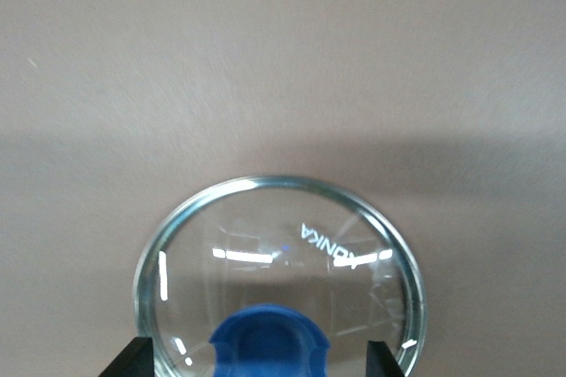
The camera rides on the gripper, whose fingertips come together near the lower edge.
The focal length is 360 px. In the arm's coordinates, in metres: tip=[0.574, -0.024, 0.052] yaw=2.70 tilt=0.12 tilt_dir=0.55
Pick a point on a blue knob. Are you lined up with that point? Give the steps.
Blue knob: at (266, 365)
Going straight down, the gripper lands at: (262, 352)
Offset right in the picture ≈ 0.002 m
Offset up in the picture ≈ -0.007 m
Picture right, in the arm's axes = (cos(yaw), sin(yaw)) = (cos(2.70), sin(2.70)) = (-0.904, 0.427)
Picture up, in the arm's axes = (-sin(yaw), cos(yaw)) = (-0.427, -0.904)
Move = offset right · picture right + offset up · picture up = 0.002 · (-0.904, 0.427) + (-0.007) · (-0.427, -0.904) = (0.001, 0.007) m
Target = tip + move = (0.574, -0.024) + (0.001, 0.007) = (0.575, -0.017) m
Distance to move = √(0.001² + 0.007²) = 0.007 m
Lined up (within 0.02 m)? 0.007 < 0.02, so yes
